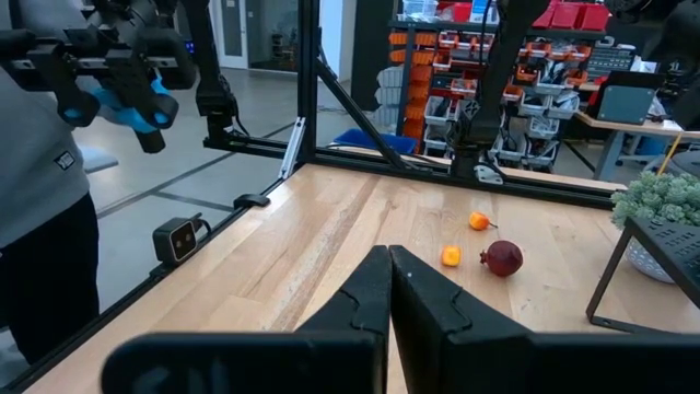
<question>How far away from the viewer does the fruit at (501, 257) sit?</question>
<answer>Approx. 47.7 cm.</answer>
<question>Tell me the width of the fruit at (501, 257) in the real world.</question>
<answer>Approx. 4.6 cm.</answer>
